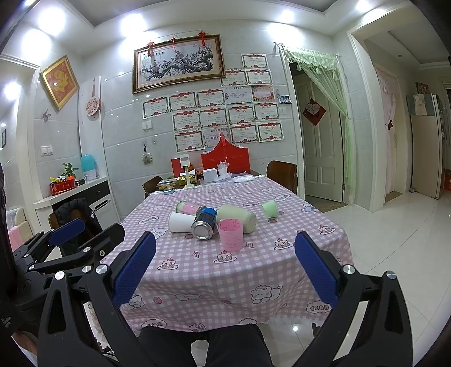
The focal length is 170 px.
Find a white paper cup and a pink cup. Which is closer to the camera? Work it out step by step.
White paper cup: at (179, 222), depth ~ 53.7 cm
Pink cup: at (229, 228), depth ~ 43.9 cm
Comparison: 43.9 < 53.7
Answer: pink cup
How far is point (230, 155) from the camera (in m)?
1.487
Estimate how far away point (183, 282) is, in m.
0.343
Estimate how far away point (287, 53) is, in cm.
149.2
